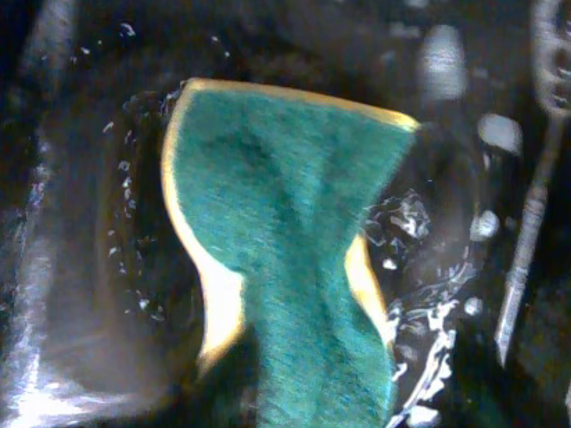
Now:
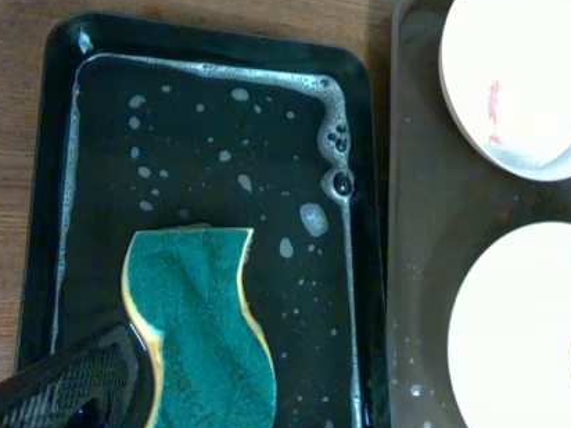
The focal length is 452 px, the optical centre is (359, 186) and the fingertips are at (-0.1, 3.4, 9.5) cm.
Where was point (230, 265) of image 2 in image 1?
[356, 191]
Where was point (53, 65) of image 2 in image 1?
out of view
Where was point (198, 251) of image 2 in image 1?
[308, 149]
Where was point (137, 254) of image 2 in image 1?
[193, 136]
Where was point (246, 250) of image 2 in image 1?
[390, 168]
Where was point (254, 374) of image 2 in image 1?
[359, 360]
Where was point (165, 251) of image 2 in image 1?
[246, 133]
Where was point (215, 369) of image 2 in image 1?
[307, 351]
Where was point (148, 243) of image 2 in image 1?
[215, 114]
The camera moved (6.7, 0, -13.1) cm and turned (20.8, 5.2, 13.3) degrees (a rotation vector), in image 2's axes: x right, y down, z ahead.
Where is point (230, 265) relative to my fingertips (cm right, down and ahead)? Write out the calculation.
In image 1: (356, 191)
Lens distortion: small
With the camera's turn undone = (356, 191) rotated by (-20.8, -5.2, -13.3) degrees = (335, 368)
Disparity in x = 335 - 230 = 105 px
Pixels from centre = 335 - 359 = -24 px
Depth = (focal length * move right - pixels from centre * move ahead) / disparity = (452 * 6.7 - (-24) * (-13.1)) / 105 = (3028.4 - 314.4) / 105 = 2714 / 105 = 25.8 cm
Right of the camera = (x - centre x) * depth / focal length = (230 - 359) * 25.8 / 452 = -7.4 cm
Down from the camera = (y - centre y) * depth / focal length = (265 - 186) * 25.8 / 452 = 4.5 cm
Offset = (right, down, depth) - fingertips = (-7.4, 4.5, 25.8) - (-0.1, 3.4, 9.5) = (-7.3, 1.1, 16.3) cm
Is that point where the fingertips would close? no
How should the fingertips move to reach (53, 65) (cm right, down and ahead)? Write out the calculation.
In image 1: out of view, so can't triangulate
Depth by eye ~ 25.2 cm
Right of the camera ~ -17.3 cm
Down from the camera ~ -6.9 cm
Offset = (right, down, depth) - fingertips = (-17.3, -6.9, 25.2) - (-0.1, 3.4, 9.5) = (-17.2, -10.3, 15.7) cm
Is that point where the fingertips would close? no
